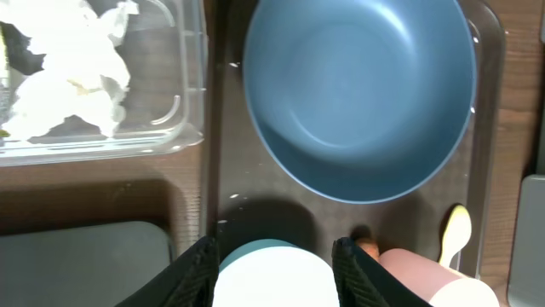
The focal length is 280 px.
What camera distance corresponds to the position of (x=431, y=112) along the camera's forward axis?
0.260 m

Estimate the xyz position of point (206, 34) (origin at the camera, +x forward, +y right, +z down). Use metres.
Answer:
(0.231, -0.057, -0.100)

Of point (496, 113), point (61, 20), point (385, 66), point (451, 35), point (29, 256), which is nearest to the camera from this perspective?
point (61, 20)

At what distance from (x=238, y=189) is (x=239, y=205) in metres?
0.015

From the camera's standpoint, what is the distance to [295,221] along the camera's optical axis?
263 mm

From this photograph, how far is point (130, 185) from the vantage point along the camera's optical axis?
22.9 cm

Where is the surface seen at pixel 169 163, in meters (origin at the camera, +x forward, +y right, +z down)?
(0.234, -0.090, 0.008)

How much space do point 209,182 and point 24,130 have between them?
0.132 m

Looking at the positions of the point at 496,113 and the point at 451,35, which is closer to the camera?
the point at 451,35

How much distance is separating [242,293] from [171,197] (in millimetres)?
98

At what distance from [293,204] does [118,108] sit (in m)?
0.164

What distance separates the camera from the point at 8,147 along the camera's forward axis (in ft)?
0.671

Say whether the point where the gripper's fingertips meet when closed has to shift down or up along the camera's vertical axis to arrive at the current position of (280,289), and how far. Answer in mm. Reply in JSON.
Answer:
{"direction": "down", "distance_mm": 77}

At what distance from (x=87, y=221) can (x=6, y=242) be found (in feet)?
0.184

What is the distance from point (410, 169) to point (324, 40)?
0.459 ft

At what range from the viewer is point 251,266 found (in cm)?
21.6

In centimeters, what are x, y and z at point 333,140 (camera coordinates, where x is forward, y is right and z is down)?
(26.4, 5.6, -1.3)

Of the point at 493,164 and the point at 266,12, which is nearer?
the point at 266,12

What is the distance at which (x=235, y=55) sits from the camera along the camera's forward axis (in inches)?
9.40

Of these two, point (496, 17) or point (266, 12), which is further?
point (496, 17)

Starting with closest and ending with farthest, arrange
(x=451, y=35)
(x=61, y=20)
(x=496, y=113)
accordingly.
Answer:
1. (x=61, y=20)
2. (x=451, y=35)
3. (x=496, y=113)

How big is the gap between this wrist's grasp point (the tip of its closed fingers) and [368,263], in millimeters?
34

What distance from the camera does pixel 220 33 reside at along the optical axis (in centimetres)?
23.4

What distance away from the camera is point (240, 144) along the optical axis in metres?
0.246

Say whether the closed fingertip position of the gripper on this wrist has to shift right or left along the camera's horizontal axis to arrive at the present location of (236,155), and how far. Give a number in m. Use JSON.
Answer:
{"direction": "left", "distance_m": 0.033}

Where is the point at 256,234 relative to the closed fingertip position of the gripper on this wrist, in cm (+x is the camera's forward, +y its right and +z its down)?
(16.0, -1.6, 4.0)

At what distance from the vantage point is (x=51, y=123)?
0.190 meters
